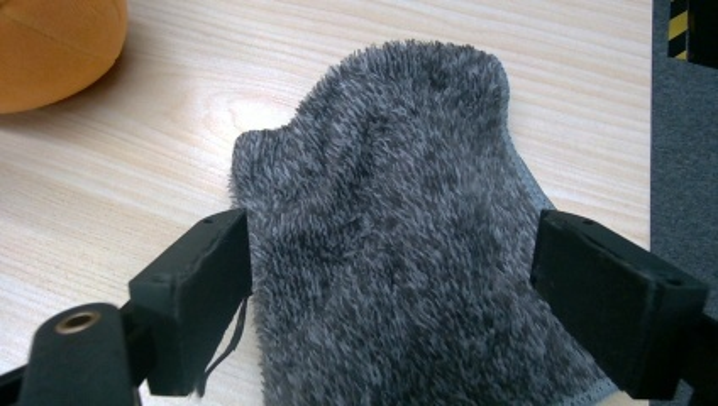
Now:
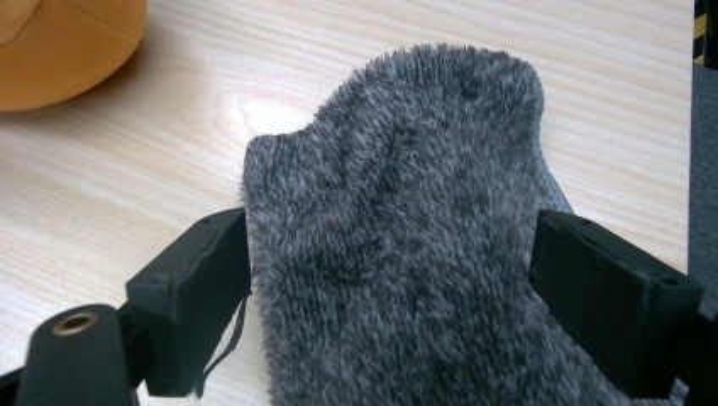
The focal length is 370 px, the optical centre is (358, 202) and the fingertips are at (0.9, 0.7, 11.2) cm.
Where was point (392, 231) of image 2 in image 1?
[369, 212]
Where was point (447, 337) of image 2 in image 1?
[422, 305]
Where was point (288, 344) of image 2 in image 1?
[276, 318]
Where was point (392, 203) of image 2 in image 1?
[368, 187]
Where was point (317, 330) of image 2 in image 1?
[303, 306]
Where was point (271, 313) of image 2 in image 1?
[259, 291]
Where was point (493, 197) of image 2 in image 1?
[462, 176]
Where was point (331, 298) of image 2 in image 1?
[315, 276]
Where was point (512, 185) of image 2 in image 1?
[483, 168]
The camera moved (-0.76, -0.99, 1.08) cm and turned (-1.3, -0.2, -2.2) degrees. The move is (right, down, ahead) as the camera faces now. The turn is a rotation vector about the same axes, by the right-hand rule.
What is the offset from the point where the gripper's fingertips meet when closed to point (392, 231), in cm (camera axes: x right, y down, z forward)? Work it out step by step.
In image 1: (369, 212)
Lens distortion: small
Without the rotation = (369, 212) rotated by (1.3, 0.2, 2.2) degrees = (370, 204)
Parallax in y = 204 − 231 = -27 px
Pixels from centre = 204 − 202 = 2 px
Depth = (focal length × move down − pixels from centre × move ahead) ÷ parallax = (370 × (-0.99) − 2 × 1.08) ÷ (-27) = (-366.3 − 2.16) ÷ (-27) = -368.46 ÷ (-27) = 13.6 cm
Right of the camera = (x − centre x) × depth ÷ focal length = (392 − 358) × 13.6 ÷ 370 = 1.2 cm
Down from the camera = (y − centre y) × depth ÷ focal length = (231 − 202) × 13.6 ÷ 370 = 1.1 cm
Offset = (right, down, depth) − fingertips = (1.2, 1.1, 13.6) − (0.9, 0.7, 11.2) = (0.3, 0.4, 2.4) cm
If I closed now, would that point be between the fingertips? no
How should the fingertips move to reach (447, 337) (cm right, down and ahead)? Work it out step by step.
In image 1: (422, 305)
Lens distortion: small
Without the rotation = (422, 305) rotated by (1.3, 0.2, 2.2) degrees = (419, 298)
Parallax in y = 298 − 337 = -39 px
Pixels from centre = 298 − 202 = 96 px
Depth = (focal length × move down − pixels from centre × move ahead) ÷ parallax = (370 × (-0.99) − 96 × 1.08) ÷ (-39) = (-366.3 − 103.68) ÷ (-39) = -469.98 ÷ (-39) = 12.1 cm
Right of the camera = (x − centre x) × depth ÷ focal length = (447 − 358) × 12.1 ÷ 370 = 2.9 cm
Down from the camera = (y − centre y) × depth ÷ focal length = (337 − 202) × 12.1 ÷ 370 = 4.4 cm
Offset = (right, down, depth) − fingertips = (2.9, 4.4, 12.1) − (0.9, 0.7, 11.2) = (2.0, 3.7, 0.9) cm
If I closed now, would that point be between the fingertips? no
